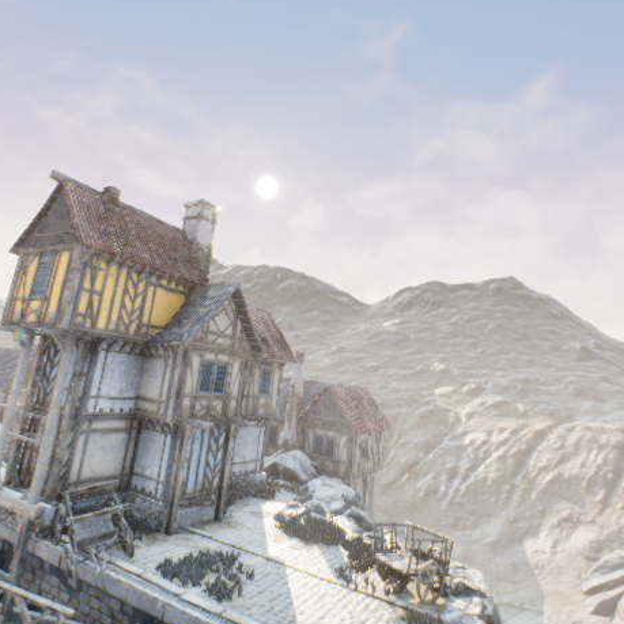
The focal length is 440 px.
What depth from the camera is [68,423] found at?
1626cm

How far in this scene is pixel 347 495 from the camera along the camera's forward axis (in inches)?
979

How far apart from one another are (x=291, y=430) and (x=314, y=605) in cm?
1906

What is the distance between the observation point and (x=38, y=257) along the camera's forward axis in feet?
54.2

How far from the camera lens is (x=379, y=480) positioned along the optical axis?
55.4 meters

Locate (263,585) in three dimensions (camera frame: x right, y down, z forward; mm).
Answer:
(-1523, 8160, 14136)

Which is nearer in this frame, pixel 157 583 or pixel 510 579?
pixel 157 583

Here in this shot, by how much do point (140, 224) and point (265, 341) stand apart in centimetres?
930

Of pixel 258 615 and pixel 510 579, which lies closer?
pixel 258 615

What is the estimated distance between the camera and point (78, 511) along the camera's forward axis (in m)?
15.5

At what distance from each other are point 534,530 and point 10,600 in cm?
4538

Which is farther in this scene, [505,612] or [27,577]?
[505,612]

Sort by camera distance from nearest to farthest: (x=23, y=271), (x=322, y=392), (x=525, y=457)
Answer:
(x=23, y=271) < (x=322, y=392) < (x=525, y=457)

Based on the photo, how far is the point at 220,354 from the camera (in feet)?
64.3

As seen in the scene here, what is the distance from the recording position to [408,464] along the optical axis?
2271 inches

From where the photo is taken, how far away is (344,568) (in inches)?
634

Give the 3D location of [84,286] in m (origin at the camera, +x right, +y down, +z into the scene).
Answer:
(-8.34, -0.99, 15.64)

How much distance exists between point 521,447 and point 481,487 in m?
10.5

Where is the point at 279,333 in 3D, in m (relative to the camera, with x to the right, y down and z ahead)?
(-2.03, 1.21, 26.59)

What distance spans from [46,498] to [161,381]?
210 inches

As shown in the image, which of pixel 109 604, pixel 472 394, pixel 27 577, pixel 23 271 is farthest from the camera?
pixel 472 394

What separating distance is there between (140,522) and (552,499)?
4625 centimetres

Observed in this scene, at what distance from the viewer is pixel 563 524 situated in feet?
150
